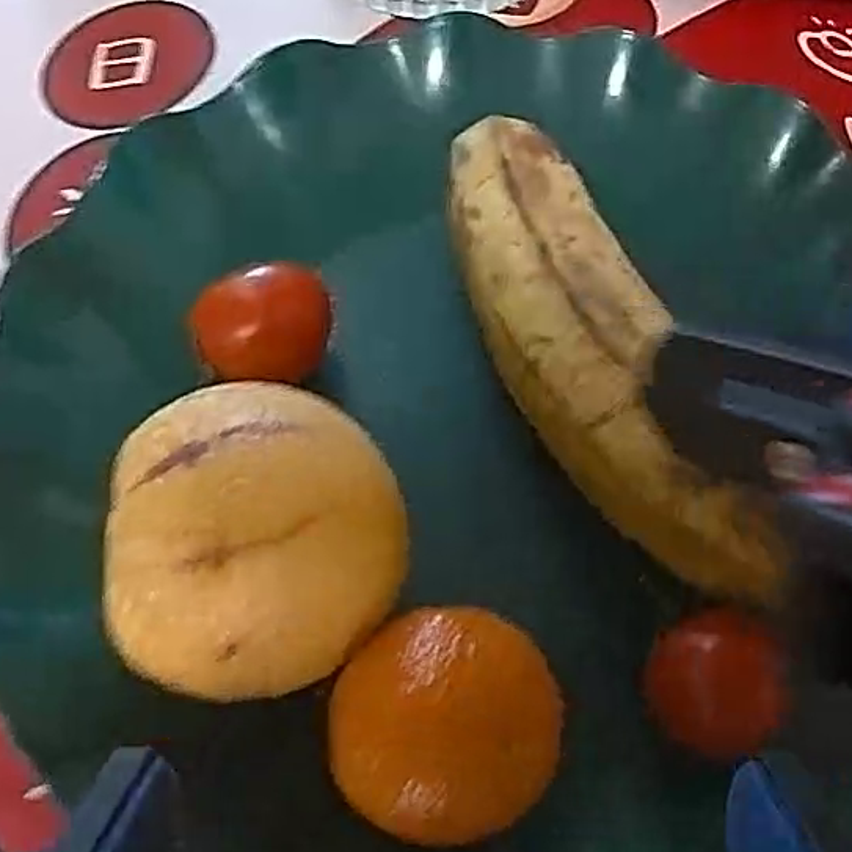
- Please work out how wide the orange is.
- 1.5 inches
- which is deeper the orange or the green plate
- The green plate
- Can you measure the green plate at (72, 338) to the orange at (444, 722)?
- 4.5 inches
